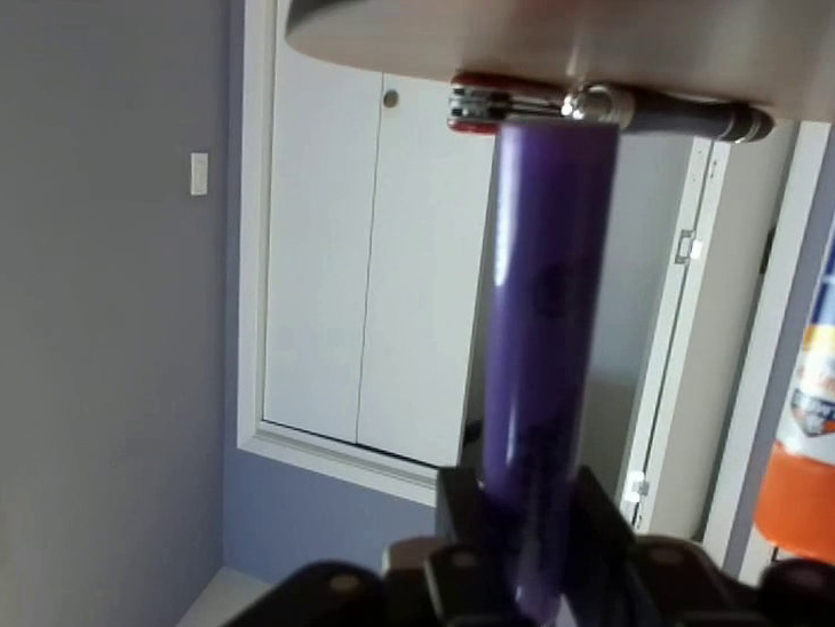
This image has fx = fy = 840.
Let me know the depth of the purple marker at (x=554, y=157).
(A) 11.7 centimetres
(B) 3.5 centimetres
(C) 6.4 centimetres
A
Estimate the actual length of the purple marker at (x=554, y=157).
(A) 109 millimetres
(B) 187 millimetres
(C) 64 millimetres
C
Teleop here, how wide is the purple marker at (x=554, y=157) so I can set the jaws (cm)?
1.6 centimetres
